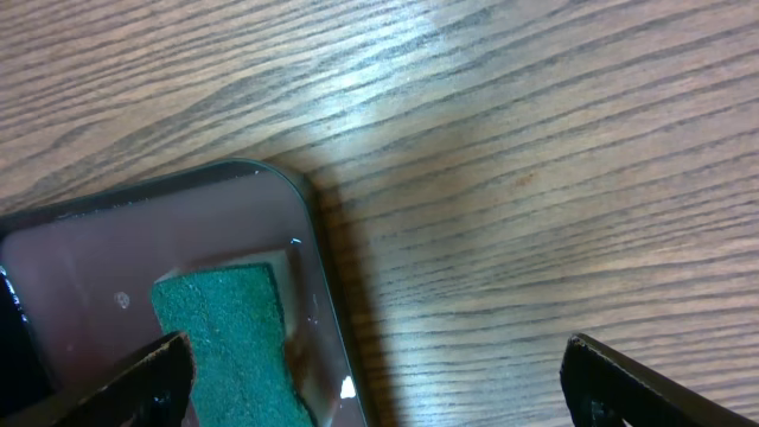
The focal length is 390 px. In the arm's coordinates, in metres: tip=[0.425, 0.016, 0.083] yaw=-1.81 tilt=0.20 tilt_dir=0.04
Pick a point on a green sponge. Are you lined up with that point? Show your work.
Green sponge: pixel (217, 304)
Where the gripper would land: (387, 242)
Offset right in the image ~ -0.069 m
Offset up in the image ~ -0.018 m
Image right, in the arm's axes = (cos(yaw), sin(yaw)) = (cos(-1.81), sin(-1.81)) = (-0.237, -0.972)
Image up, in the arm's axes = (-sin(yaw), cos(yaw)) = (0.972, -0.237)
Move = offset right * image right + offset up * image up = -0.069 * (-0.237, -0.972) + (-0.018) * (0.972, -0.237) = (-0.001, 0.071) m
Goal = tip + move = (0.425, 0.016) + (-0.001, 0.071) = (0.424, 0.087) m
Length of the move = sqrt((-0.001)**2 + 0.071**2) = 0.071 m
Lined up (within 0.02 m)? 0.071 >= 0.02, so no
